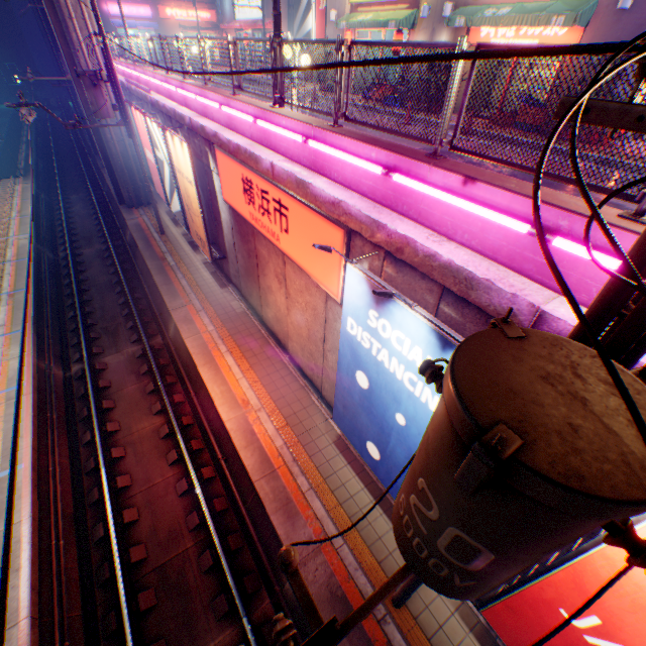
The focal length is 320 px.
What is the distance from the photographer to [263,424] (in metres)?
9.20

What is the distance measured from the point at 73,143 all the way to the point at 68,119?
52.9 ft

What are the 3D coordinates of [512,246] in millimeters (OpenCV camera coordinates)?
(2243, -903, 3828)

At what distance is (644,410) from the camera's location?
1277 mm

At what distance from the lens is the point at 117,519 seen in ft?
27.0

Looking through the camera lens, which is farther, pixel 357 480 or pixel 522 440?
pixel 357 480

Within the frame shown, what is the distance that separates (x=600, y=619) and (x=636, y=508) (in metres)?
3.94

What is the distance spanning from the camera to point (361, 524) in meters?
7.36

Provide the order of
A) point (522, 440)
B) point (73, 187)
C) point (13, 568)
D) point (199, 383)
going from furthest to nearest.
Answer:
point (73, 187) → point (199, 383) → point (13, 568) → point (522, 440)

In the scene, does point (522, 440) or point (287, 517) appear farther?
point (287, 517)

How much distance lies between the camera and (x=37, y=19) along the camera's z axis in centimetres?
5584

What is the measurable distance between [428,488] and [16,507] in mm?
10046

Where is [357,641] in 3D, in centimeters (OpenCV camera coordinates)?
(64, 583, 591)

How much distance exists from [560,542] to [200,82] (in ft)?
106

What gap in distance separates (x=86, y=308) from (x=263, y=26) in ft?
81.4

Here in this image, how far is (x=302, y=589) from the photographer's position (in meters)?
2.20

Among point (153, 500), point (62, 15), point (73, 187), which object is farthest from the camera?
point (73, 187)

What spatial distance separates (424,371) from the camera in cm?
194

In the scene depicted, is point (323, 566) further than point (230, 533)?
No

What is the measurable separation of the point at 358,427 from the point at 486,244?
4353 millimetres

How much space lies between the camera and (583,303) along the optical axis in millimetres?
3402

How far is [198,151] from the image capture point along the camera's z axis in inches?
465

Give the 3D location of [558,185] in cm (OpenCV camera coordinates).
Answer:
(581, -339, 796)
